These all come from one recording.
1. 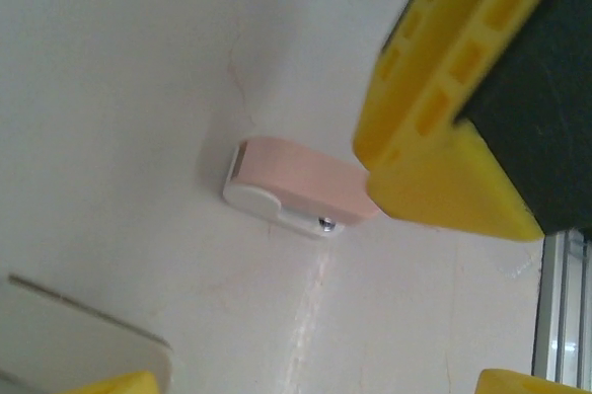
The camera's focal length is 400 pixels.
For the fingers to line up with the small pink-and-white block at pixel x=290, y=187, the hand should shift 0.010 m to the left.
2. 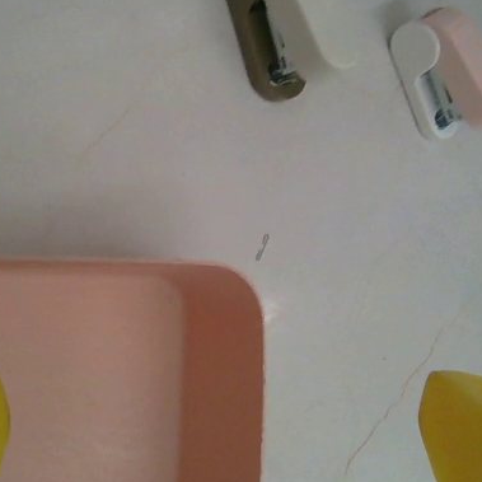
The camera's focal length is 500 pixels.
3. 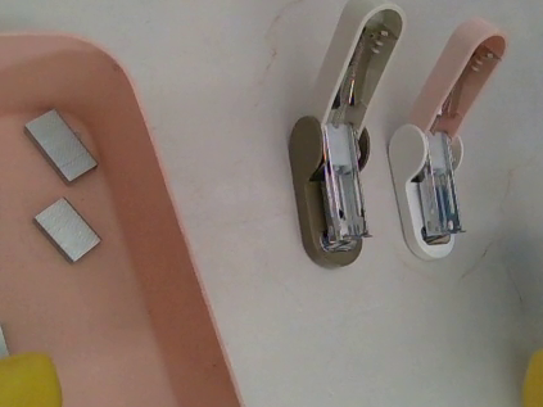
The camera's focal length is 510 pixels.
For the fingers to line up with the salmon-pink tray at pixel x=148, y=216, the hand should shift 0.046 m to the left.
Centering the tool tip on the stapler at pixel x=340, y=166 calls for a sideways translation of 0.022 m to the right.
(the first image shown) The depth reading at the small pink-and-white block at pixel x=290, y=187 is 0.161 m.
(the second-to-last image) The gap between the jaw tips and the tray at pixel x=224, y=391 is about 0.087 m.
